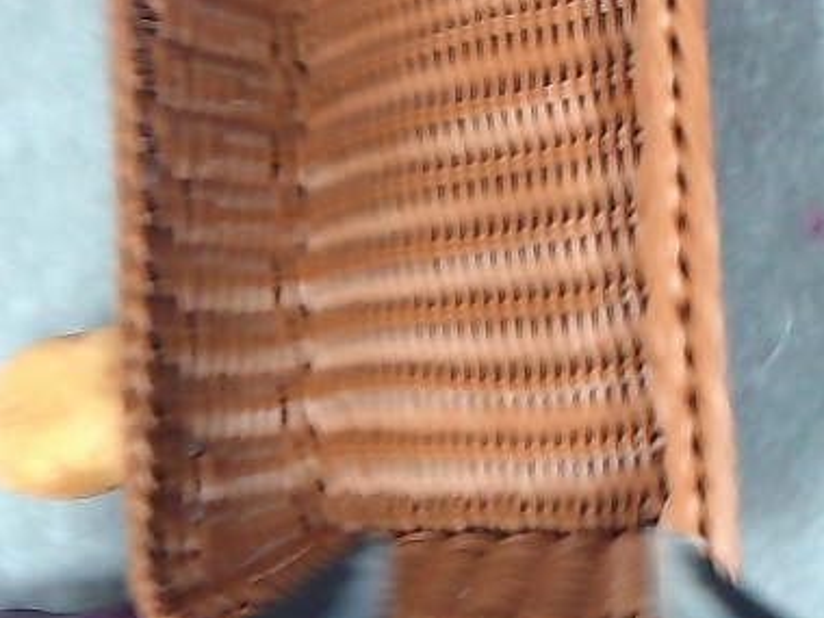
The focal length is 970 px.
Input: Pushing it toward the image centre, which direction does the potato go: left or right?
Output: Right
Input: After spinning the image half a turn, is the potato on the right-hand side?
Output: Yes
